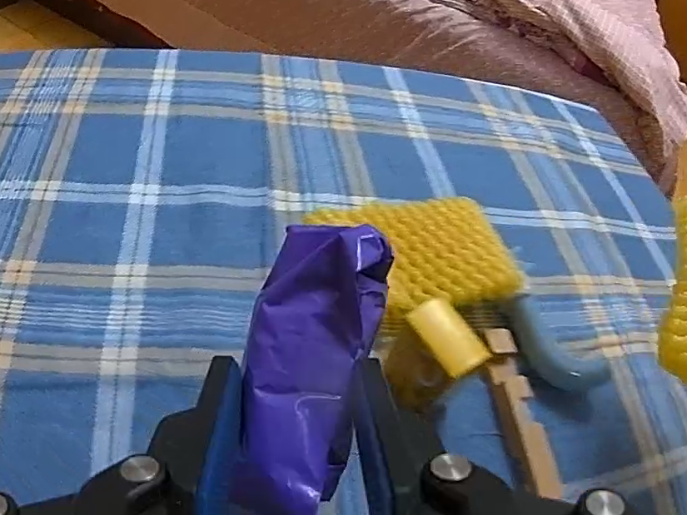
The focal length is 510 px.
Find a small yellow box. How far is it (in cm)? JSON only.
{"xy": [445, 336], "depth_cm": 15.2}
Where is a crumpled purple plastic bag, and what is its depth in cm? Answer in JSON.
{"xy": [312, 357], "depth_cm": 11.7}
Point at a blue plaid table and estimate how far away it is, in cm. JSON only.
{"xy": [17, 233], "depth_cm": 19.6}
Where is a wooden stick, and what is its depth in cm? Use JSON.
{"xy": [524, 424], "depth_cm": 16.8}
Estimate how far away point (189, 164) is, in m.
0.24
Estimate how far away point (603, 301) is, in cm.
23.3
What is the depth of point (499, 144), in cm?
30.8
